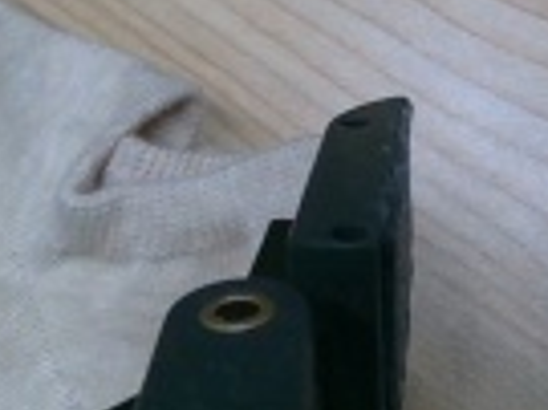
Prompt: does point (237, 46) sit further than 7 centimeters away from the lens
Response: yes

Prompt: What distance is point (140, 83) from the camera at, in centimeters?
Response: about 15.3 centimeters

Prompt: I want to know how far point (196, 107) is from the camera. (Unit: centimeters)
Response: about 15.5 centimeters

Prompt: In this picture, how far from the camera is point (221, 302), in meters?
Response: about 0.073 meters

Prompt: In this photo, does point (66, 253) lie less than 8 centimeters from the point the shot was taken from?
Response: no

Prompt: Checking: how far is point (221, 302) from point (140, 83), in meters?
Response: about 0.087 meters

